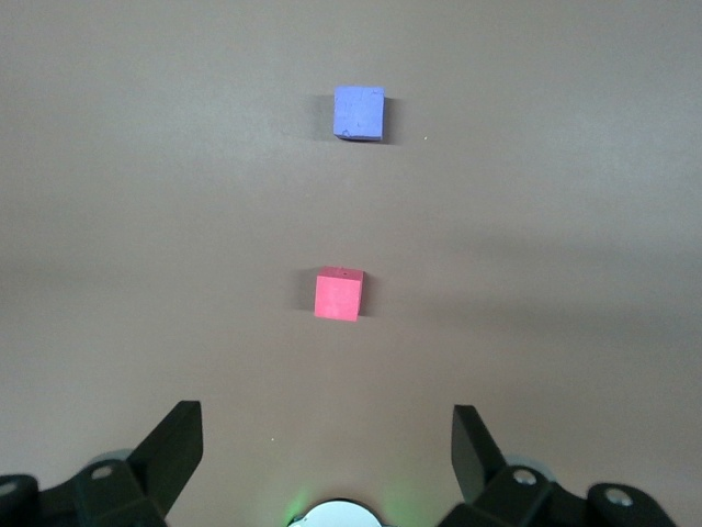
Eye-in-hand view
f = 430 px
The estimated depth of the spot at pixel x=303, y=94 from the camera is 58.1cm.
Of the spot at pixel x=588, y=154 and the spot at pixel x=170, y=424, the camera is closer to the spot at pixel x=170, y=424.
Measured from the camera, the spot at pixel x=561, y=251 is 60.2cm away.
Relative to the camera, the spot at pixel x=630, y=174 sits at a depth of 57.3cm.
